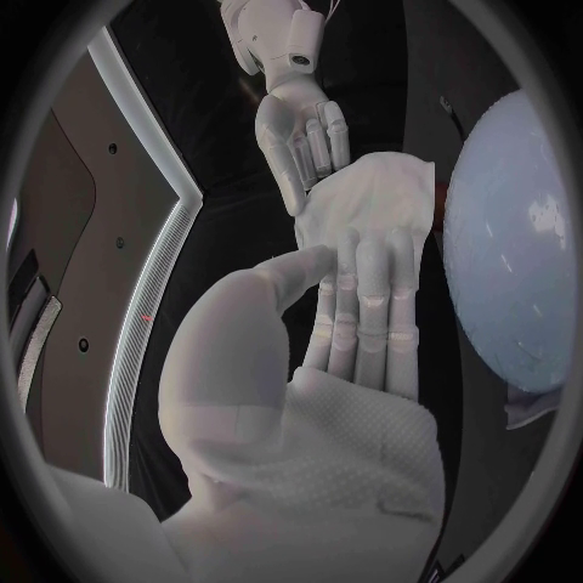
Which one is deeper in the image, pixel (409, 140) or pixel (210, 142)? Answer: pixel (210, 142)
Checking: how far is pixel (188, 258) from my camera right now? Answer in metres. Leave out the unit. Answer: 1.075
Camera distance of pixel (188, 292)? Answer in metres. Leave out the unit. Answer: 0.945
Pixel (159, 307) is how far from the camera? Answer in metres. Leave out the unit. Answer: 0.993
